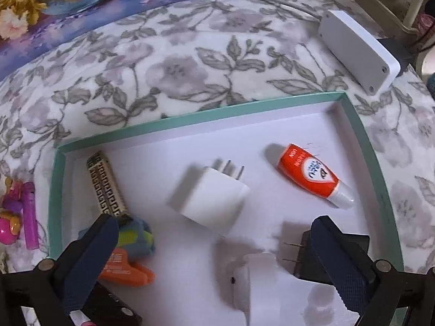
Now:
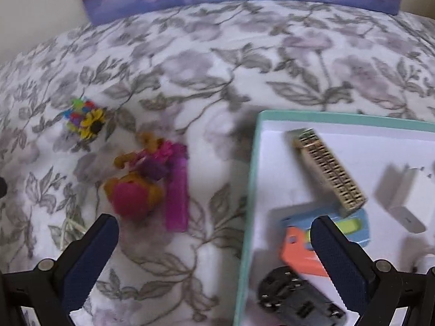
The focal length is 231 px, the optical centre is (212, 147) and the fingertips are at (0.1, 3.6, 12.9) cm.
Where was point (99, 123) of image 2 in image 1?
out of view
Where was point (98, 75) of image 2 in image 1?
out of view
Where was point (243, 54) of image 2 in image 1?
[68, 92]
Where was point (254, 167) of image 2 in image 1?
[52, 195]
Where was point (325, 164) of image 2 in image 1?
[98, 183]
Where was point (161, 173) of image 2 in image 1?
[18, 207]
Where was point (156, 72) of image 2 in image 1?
[17, 126]
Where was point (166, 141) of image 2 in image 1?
[18, 183]
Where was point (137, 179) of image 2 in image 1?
[4, 215]
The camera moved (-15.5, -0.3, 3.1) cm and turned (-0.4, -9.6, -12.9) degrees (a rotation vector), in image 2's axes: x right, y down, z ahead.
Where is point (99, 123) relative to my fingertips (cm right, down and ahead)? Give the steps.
In image 1: out of view, so can't triangulate
Depth ≈ 23.4 cm
Right of the camera ≈ -12.5 cm
Down from the camera ≈ -2.7 cm
Offset = (right, down, depth) − fingertips = (-12.5, -2.7, 23.4) − (0.1, 3.6, 12.9) = (-12.6, -6.3, 10.5) cm
Between the fingers? no
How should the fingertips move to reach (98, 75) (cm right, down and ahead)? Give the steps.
In image 1: out of view, so can't triangulate
Depth ≈ 29.1 cm
Right of the camera ≈ -16.2 cm
Down from the camera ≈ -10.4 cm
Offset = (right, down, depth) − fingertips = (-16.2, -10.4, 29.1) − (0.1, 3.6, 12.9) = (-16.3, -14.0, 16.2) cm
Between the fingers? no
